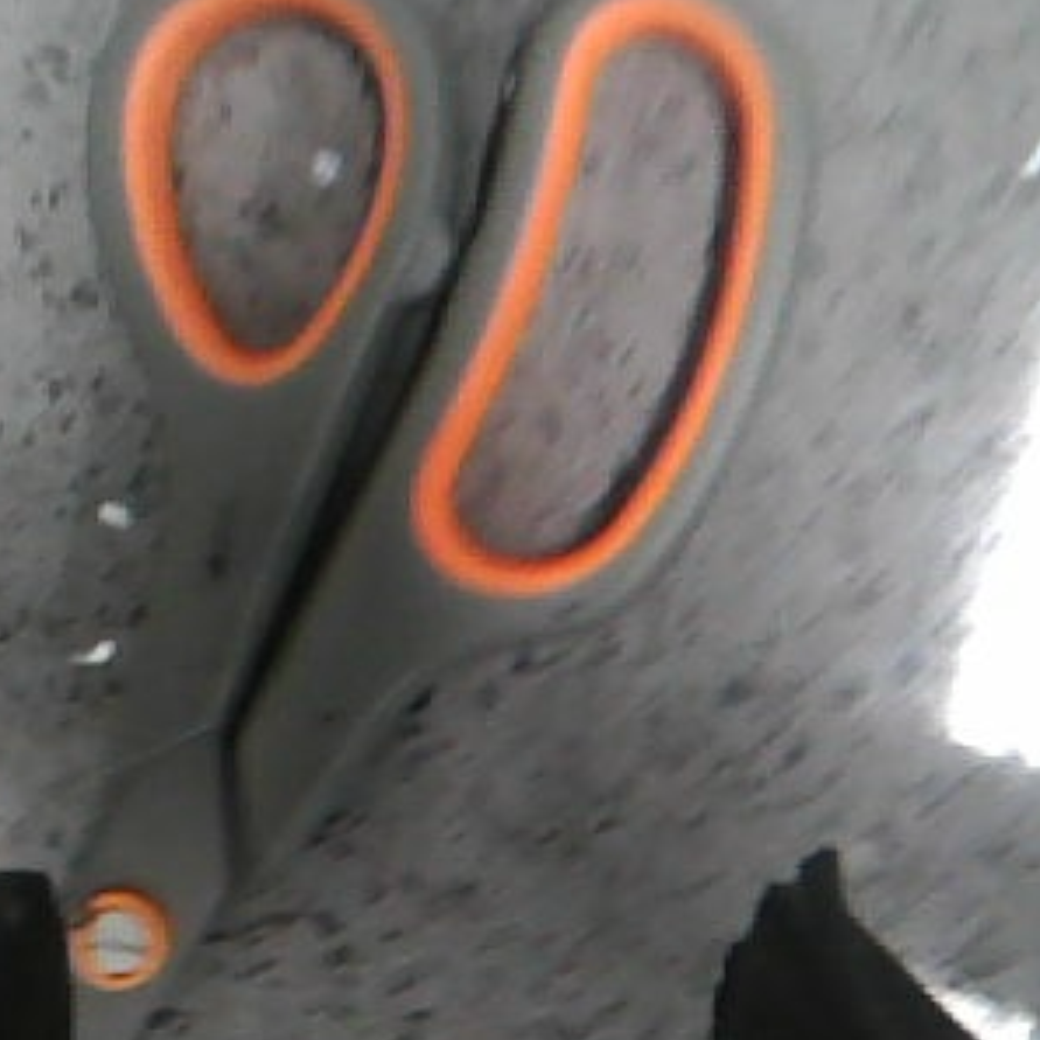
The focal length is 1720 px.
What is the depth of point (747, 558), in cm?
18.3
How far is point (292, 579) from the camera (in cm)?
18.3
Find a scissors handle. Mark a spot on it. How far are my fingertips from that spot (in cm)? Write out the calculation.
Where the fingertips would meet: at (399, 1002), depth ≈ 11.6 cm
Scissors handle: at (414, 597), depth ≈ 17.9 cm
Forward = object depth - fingertip depth = 17.9 - 11.6 = 6.3 cm
Right of the fingertips ≈ 0.1 cm
Down from the fingertips ≈ -2.4 cm
Distance = sqrt(forward^2 + right^2 + down^2) = sqrt(6.3^2 + 0.1^2 + (-2.4)^2) = 6.7 cm
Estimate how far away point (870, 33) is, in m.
0.181
